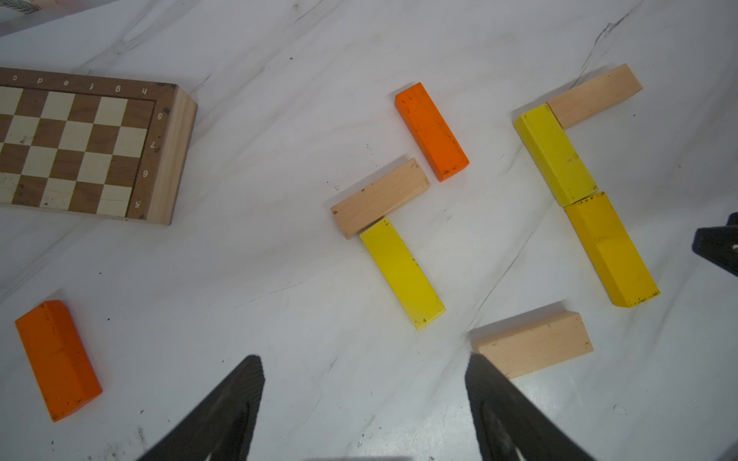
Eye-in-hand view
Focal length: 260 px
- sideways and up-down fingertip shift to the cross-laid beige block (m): 0.012 right and 0.003 up
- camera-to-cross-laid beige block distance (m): 0.231
